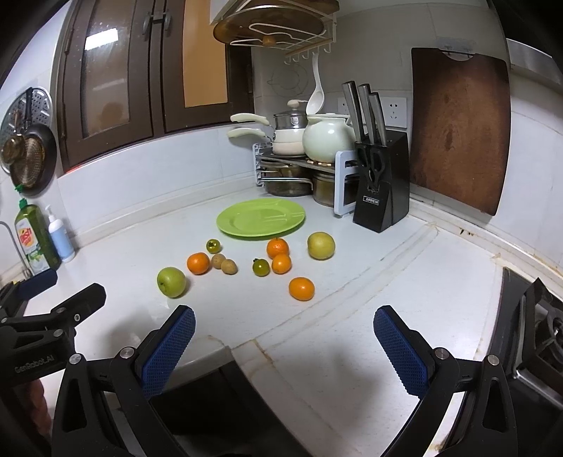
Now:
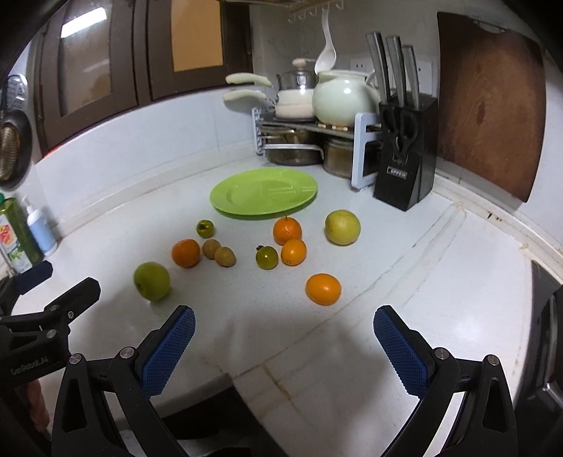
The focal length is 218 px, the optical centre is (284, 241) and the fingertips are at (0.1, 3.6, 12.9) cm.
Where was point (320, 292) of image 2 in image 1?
[298, 290]
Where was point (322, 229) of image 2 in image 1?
[306, 247]
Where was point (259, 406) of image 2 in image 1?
[249, 367]
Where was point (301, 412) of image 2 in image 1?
[279, 372]
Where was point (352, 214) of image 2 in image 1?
[328, 235]
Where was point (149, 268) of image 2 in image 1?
[171, 271]
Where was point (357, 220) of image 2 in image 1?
[332, 239]
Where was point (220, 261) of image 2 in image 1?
[225, 270]
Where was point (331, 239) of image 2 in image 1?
[311, 255]
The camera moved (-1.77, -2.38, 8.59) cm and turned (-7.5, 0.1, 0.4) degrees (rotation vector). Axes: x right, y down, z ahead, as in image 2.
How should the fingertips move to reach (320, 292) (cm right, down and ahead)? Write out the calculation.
Same point in image 1: (298, 290)
Lens distortion: small
Corrected for the turn = (298, 290) rotated by (7.5, -0.1, -0.4) degrees = (298, 261)
Parallax in y = 261 − 292 = -31 px
Pixels from centre = 261 − 241 = 20 px
Depth = (focal length × move down − pixels from centre × move ahead) / parallax = (218 × (-2.38) − 20 × 8.59) / (-31) = (-518.84 − 171.8) / (-31) = -690.64 / (-31) = 22.3 cm
Right of the camera ≈ 3.8 cm
Down from the camera ≈ 5.4 cm
From the fingertips = (right, down, depth) − fingertips = (3.8, 5.4, 22.3) − (0.1, 3.6, 12.9) = (3.7, 1.8, 9.4) cm
Between the fingers? no
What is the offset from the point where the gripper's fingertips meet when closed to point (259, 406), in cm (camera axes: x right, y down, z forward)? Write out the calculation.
Same point in image 1: (249, 367)
Lens distortion: too large to triangulate
Estimated depth ≈ 14.3 cm
Right of the camera ≈ -2.1 cm
Down from the camera ≈ 13.9 cm
From the fingertips = (right, down, depth) − fingertips = (-2.1, 13.9, 14.3) − (0.1, 3.6, 12.9) = (-2.2, 10.3, 1.4) cm
Between the fingers? no
